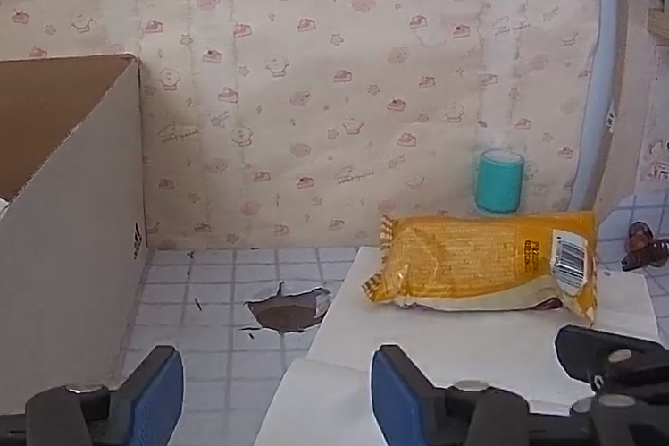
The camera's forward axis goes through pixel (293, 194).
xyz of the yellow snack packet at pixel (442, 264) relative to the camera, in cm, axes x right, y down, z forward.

(8.2, 3.3, 32.3)

